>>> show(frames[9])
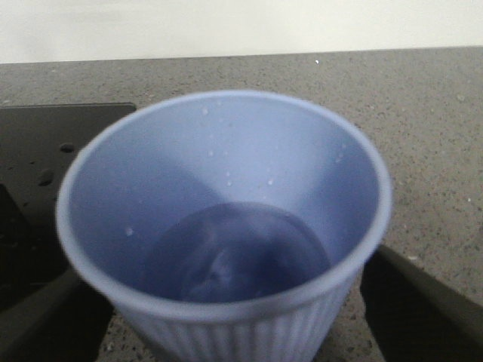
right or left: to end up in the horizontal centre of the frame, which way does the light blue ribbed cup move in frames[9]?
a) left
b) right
b) right
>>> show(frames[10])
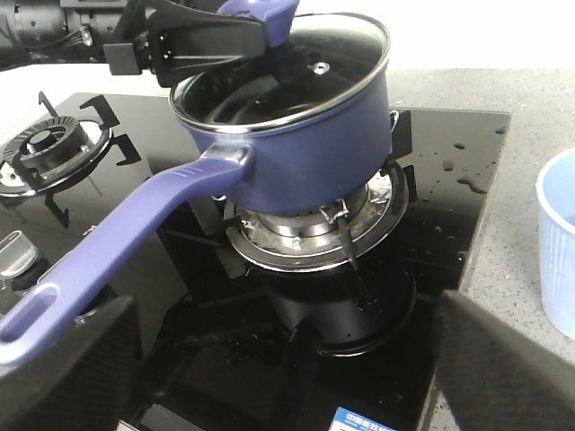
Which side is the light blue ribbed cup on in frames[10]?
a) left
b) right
b) right
